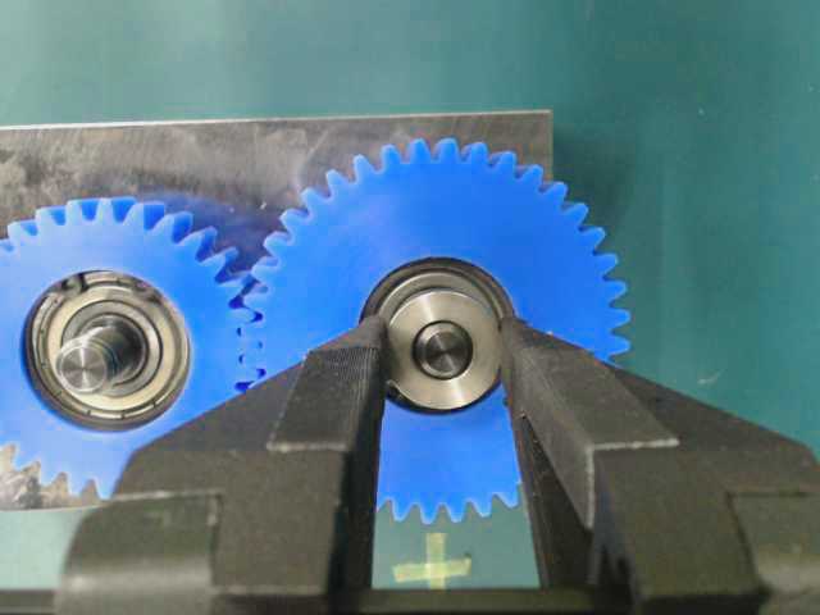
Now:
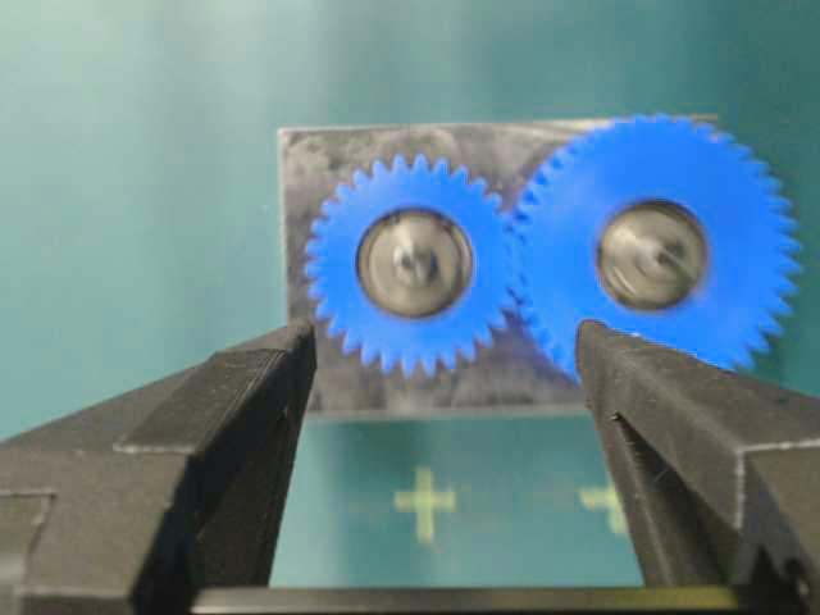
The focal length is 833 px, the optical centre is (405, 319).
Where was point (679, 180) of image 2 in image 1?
[473, 233]
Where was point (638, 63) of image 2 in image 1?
[462, 26]
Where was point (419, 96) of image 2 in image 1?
[168, 69]
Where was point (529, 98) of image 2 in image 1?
[318, 73]
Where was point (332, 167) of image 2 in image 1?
[30, 181]
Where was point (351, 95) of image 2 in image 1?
[74, 67]
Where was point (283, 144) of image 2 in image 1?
out of view
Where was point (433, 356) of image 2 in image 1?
hidden
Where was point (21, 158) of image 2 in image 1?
out of view
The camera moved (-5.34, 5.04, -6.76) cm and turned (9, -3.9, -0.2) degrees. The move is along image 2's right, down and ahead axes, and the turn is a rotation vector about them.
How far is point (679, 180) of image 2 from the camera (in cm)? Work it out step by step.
In image 1: (473, 233)
Lens distortion: small
With the camera's turn undone = (473, 233) rotated by (-9, 3.9, 0.2) degrees = (530, 364)
Shift in y = 364 - 180 = 184 px
Pixels from centre = 364 - 319 = 45 px
Depth = (focal length * move down - pixels from centre * move ahead) / shift = (833 * 5.04 - 45 * (-6.76)) / 184 = (4198.32 - (-304.2)) / 184 = 4502.52 / 184 = 24.5 cm
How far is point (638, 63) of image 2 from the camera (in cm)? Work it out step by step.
In image 1: (462, 26)
Lens distortion: small
With the camera's turn undone = (462, 26) rotated by (-9, 3.9, 0.2) degrees = (517, 165)
Shift in x = 517 - 638 = -121 px
Pixels from centre = 517 - 405 = 112 px
Depth = (focal length * move right - pixels from centre * move ahead) / shift = (833 * (-5.34) - 112 * (-6.76)) / (-121) = (-4448.22 - (-757.12)) / (-121) = -3691.1 / (-121) = 30.5 cm
